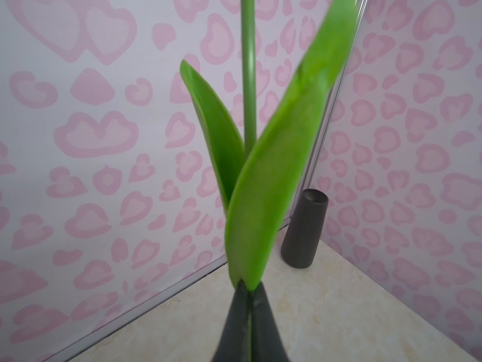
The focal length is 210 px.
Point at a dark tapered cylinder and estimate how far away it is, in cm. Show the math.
Position in the image: (299, 246)
Edges: (293, 266), (318, 190)
Size in pixels = √((318 - 293)² + (266 - 190)²) = 80 px
Actual size ≈ 22.0 cm
Distance = focal length · actual size / size in pixels = 210 · 22.0 / 80 = 57.8 cm
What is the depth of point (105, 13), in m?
0.27
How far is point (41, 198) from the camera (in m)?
0.29
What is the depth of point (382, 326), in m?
0.52
